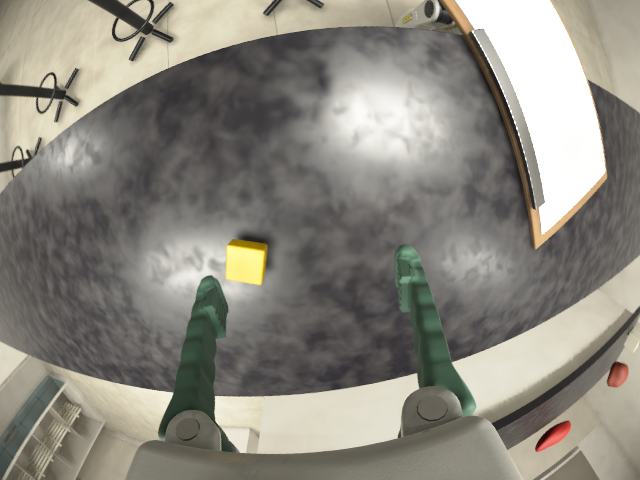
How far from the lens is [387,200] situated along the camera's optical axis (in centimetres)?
31.4

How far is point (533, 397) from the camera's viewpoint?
29.07 inches

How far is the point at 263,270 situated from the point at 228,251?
5.2 centimetres

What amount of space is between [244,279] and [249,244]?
0.152 ft

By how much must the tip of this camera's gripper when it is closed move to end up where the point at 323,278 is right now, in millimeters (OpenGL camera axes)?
(14, -25, -172)

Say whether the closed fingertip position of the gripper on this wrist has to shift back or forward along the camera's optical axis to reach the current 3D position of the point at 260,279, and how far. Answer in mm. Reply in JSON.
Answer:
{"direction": "forward", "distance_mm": 138}

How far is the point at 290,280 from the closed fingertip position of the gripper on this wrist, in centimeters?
17.6

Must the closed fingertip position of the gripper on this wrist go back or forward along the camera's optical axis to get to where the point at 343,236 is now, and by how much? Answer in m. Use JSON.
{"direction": "forward", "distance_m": 0.153}

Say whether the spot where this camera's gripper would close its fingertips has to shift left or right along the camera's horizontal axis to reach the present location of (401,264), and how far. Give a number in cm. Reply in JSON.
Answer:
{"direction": "right", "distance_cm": 6.0}

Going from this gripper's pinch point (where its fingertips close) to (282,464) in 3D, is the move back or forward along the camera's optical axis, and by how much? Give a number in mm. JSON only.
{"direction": "back", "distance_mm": 135}

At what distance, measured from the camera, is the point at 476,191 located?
1.030 ft

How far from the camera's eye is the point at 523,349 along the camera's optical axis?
104.8cm

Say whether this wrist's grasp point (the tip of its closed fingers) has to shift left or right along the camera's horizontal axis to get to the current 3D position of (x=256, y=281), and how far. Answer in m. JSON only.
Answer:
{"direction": "left", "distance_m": 0.074}

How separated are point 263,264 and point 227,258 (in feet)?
0.156

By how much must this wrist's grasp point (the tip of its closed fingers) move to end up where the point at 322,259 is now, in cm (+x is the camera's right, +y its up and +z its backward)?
(1.2, 0.3, -16.3)

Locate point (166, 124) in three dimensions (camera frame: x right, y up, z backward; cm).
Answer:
(-20.8, 15.6, -26.5)

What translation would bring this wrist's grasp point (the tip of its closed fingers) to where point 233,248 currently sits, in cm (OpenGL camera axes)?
(-9.9, 1.9, -12.3)

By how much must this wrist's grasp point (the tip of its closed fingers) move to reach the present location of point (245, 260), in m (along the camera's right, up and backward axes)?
(-0.085, 0.003, -0.128)

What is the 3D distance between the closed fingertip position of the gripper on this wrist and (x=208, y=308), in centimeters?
7.1

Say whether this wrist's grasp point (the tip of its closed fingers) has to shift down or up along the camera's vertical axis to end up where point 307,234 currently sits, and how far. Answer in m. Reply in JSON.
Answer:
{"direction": "up", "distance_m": 0.037}
